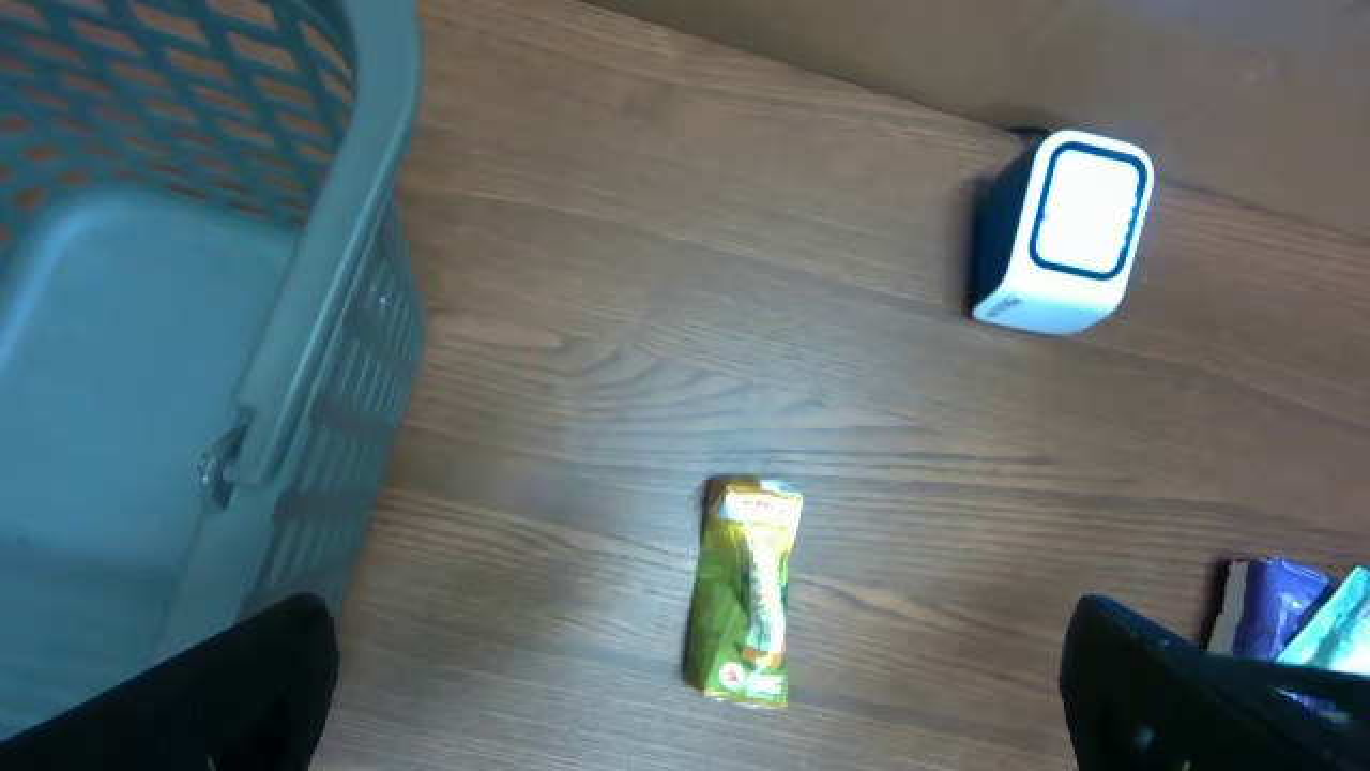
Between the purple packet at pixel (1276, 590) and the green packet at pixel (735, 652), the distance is 38 cm.
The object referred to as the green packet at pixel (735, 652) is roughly 13 cm long.
